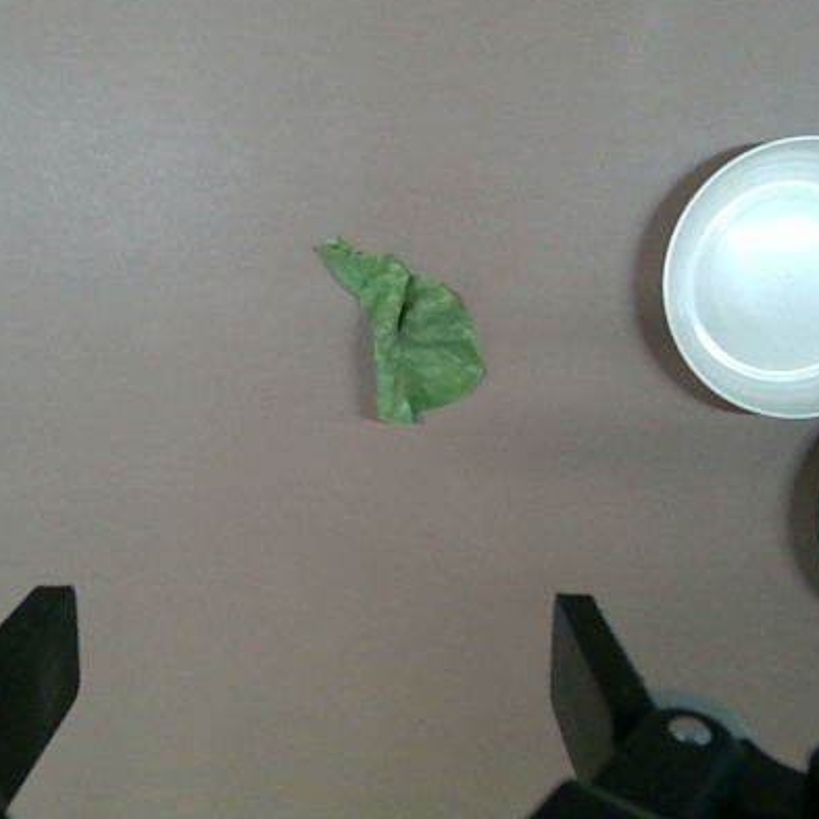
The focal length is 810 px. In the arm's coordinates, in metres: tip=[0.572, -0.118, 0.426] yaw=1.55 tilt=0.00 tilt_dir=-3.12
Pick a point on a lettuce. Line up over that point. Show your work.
Lettuce: at (407, 334)
Going straight down, the gripper lands at: (354, 363)
Error right in the picture ~ 0.039 m
Error up in the picture ~ 0.022 m
Picture right, in the arm's axes = (cos(yaw), sin(yaw)) = (cos(1.55), sin(1.55)) = (0.021, 1.000)
Picture up, in the arm's axes = (-sin(yaw), cos(yaw)) = (-1.000, 0.021)
Move = error right * picture right + error up * picture up = 0.039 * (0.021, 1.000) + 0.022 * (-1.000, 0.021) = (-0.021, 0.039) m
Target = tip + move = (0.572, -0.118) + (-0.021, 0.039) = (0.551, -0.079) m
Distance to move = sqrt((-0.021)**2 + 0.039**2) = 0.044 m
Lined up already (within 0.02 m)? 0.044 >= 0.02, so no
